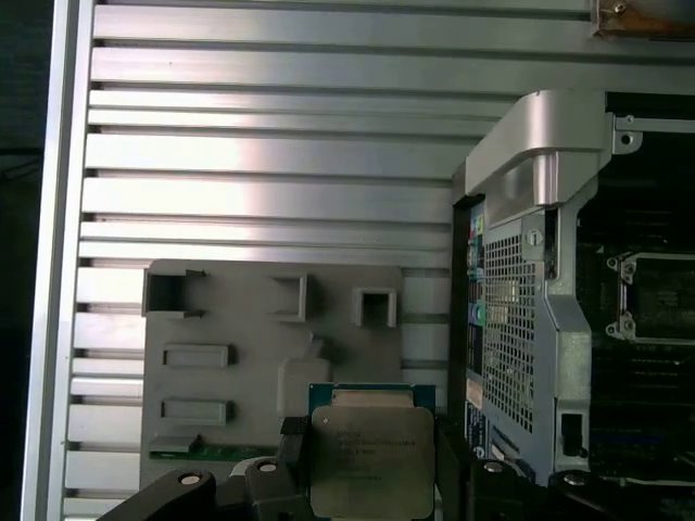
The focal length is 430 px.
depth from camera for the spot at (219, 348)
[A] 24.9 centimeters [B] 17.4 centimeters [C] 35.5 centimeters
C
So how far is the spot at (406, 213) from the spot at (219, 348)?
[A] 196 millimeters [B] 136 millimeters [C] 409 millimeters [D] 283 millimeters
A
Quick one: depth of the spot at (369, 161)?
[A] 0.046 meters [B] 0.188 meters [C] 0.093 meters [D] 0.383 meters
D
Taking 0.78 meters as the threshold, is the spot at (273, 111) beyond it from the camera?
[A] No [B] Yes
A
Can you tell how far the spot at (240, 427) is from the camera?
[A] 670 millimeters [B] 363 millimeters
B
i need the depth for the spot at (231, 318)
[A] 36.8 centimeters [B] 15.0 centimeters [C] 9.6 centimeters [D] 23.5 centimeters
A
